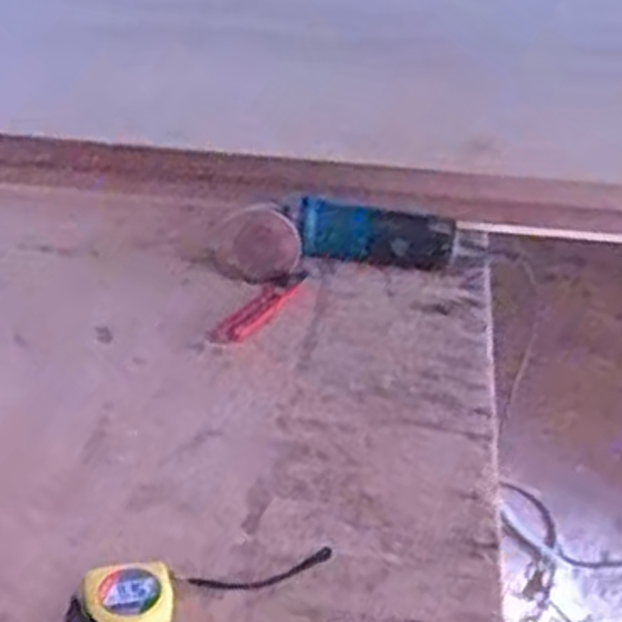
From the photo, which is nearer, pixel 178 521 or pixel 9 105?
pixel 178 521

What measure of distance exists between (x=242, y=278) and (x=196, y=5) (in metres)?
0.692

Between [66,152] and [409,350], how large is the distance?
0.521 meters

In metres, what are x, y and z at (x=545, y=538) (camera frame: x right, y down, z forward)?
(0.412, 0.402, 1.891)

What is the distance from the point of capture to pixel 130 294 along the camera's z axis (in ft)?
3.613

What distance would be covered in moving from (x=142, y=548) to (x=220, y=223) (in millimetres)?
411

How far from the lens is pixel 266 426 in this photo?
0.989 metres

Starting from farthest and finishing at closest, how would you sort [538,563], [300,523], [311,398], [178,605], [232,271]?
[538,563]
[232,271]
[311,398]
[300,523]
[178,605]

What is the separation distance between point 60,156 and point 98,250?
189mm

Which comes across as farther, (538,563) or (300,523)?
(538,563)

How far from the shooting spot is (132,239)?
1196 mm

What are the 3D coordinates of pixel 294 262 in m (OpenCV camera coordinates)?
(-0.018, -0.052, 1.141)

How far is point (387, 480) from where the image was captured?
0.939 m

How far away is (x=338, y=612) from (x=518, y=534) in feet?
3.676

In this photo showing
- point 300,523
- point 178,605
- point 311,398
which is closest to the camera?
point 178,605

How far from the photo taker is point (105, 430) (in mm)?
956

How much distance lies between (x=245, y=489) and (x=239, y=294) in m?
0.259

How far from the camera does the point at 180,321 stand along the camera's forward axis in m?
1.079

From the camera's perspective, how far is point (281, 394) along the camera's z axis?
1021mm

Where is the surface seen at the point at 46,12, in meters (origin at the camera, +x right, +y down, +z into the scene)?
(-0.445, -0.501, 1.740)

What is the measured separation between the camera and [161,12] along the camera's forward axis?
1.720 metres

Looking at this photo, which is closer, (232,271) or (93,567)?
(93,567)

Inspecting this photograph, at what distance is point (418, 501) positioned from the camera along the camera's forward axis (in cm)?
92.4
